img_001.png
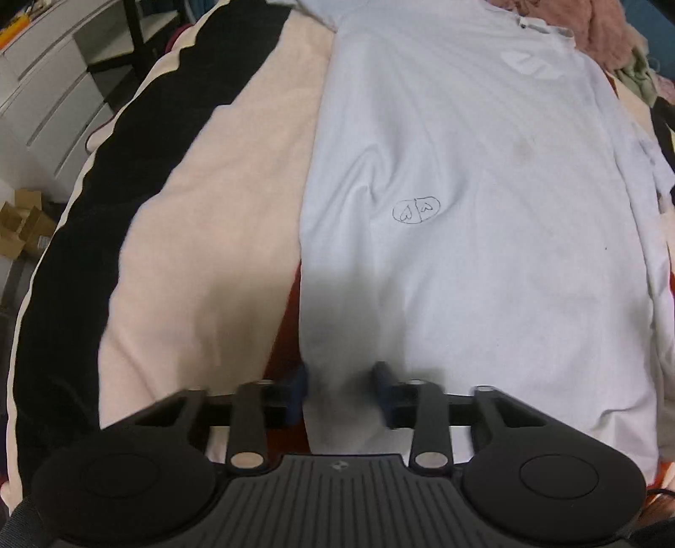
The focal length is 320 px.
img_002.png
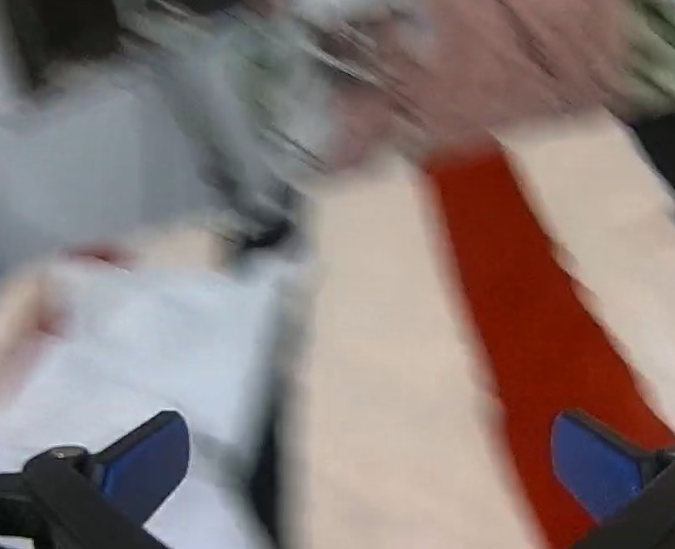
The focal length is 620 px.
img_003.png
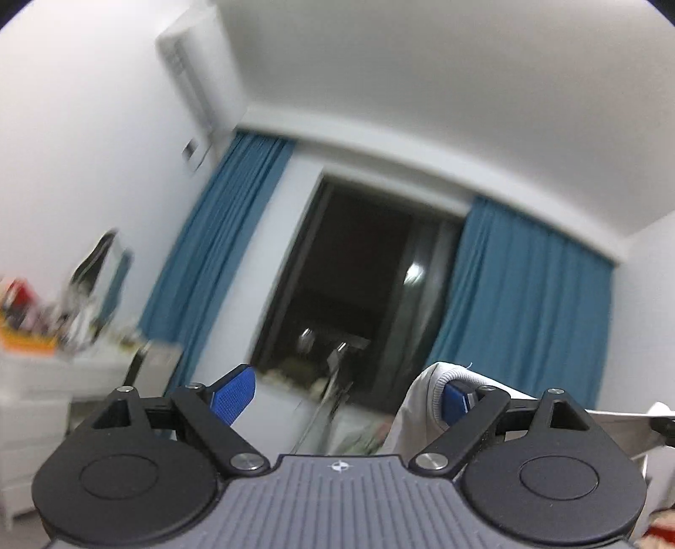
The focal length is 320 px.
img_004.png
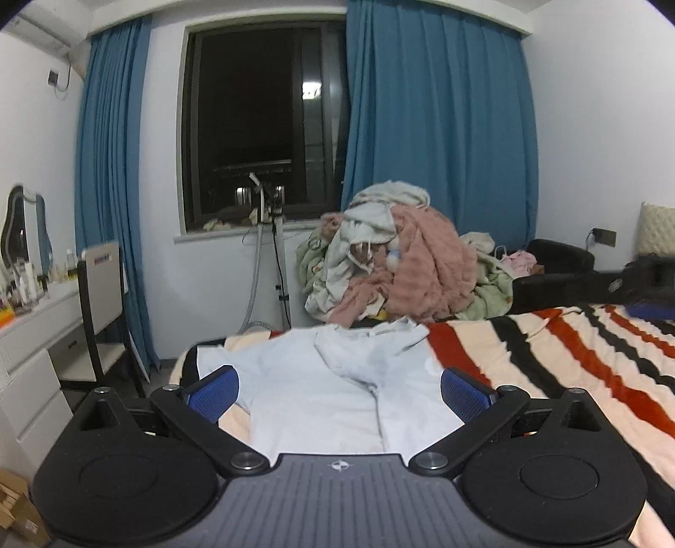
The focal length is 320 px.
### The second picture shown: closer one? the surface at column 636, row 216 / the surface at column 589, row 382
The surface at column 589, row 382 is the nearer one.

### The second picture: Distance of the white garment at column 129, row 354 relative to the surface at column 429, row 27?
About 83.0 cm, straight-line.

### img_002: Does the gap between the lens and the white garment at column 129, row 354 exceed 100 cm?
nope

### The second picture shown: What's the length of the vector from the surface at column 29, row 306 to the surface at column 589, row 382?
~56.3 cm

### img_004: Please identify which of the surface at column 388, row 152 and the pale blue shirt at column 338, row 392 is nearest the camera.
The pale blue shirt at column 338, row 392 is closer to the camera.

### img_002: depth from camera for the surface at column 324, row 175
Maybe 121.9 cm.

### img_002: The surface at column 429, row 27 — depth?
Maybe 104.5 cm.

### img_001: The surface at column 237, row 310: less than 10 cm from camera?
nope

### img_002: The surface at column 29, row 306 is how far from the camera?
I'd say 61.9 cm.

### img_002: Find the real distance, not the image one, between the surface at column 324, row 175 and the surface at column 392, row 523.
Estimated: 100.4 cm.

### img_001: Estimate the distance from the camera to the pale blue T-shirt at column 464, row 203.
Around 20.1 cm.

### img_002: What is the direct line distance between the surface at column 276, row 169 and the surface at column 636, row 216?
It's about 95.1 cm.

